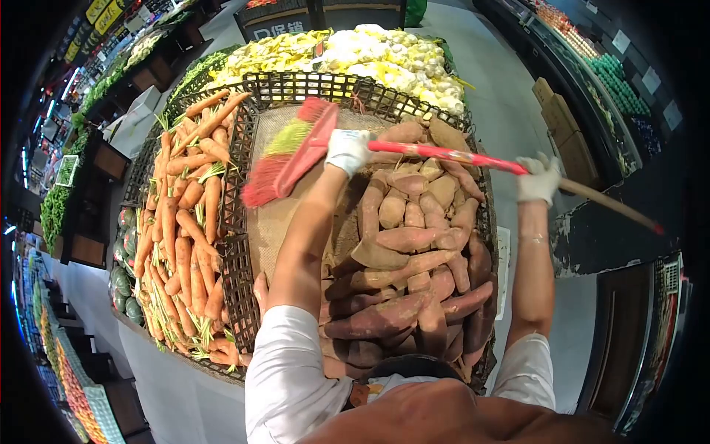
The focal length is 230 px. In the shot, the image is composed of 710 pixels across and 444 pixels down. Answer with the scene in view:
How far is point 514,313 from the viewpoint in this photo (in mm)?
291

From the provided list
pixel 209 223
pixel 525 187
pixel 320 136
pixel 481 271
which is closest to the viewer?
pixel 525 187

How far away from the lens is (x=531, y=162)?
29.3cm

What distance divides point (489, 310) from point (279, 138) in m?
0.63

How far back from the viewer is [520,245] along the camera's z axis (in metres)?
0.30

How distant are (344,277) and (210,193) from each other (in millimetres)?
345

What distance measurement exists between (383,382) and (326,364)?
190 millimetres

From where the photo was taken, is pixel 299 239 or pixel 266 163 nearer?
pixel 299 239

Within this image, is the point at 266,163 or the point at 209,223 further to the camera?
the point at 266,163

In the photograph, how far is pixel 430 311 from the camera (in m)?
0.39

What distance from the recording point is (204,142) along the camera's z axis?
0.44 m

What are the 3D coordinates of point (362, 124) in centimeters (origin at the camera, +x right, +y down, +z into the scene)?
(3.3, -30.6, 61.5)

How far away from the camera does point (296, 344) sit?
0.22 metres

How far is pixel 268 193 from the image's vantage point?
0.46 metres

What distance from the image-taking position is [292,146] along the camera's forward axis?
0.49m

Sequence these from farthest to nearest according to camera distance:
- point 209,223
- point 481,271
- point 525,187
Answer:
point 481,271 > point 209,223 > point 525,187

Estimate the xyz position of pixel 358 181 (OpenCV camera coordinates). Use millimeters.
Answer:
(19, -121, 575)

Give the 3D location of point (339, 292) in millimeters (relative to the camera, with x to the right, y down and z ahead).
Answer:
(-22, 126, 436)

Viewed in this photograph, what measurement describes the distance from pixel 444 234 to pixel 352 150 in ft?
0.83

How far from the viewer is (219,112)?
43.5 centimetres

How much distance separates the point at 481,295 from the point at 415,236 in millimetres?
188

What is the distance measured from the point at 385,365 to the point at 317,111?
0.58m

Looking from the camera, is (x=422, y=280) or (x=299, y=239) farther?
(x=422, y=280)
